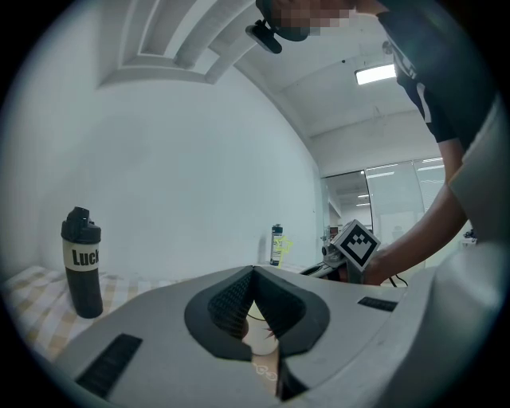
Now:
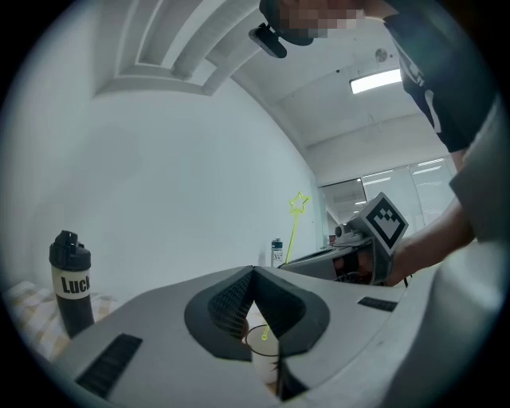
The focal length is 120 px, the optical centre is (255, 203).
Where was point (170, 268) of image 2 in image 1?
[175, 248]
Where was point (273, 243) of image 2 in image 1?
[274, 228]
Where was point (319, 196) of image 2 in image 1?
[321, 187]
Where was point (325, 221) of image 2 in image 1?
[327, 212]
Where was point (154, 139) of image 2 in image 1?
[160, 127]
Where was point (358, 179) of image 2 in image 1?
[361, 171]
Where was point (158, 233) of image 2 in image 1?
[164, 215]
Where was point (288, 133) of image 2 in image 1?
[291, 122]
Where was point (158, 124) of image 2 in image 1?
[162, 113]
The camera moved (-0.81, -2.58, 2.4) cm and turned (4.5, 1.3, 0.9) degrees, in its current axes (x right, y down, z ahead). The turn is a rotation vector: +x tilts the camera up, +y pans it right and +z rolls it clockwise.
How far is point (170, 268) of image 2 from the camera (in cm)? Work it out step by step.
In image 1: (175, 248)
Lens distortion: too large to triangulate
Depth ≈ 35.3 cm
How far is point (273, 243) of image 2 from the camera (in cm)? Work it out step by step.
In image 1: (274, 228)
Lens distortion: small
With the camera's turn undone = (274, 228) rotated by (-4.5, -1.3, -0.9) degrees = (272, 238)
Disparity in y = 238 - 243 = -5 px, too small to triangulate
Depth ≈ 71.7 cm
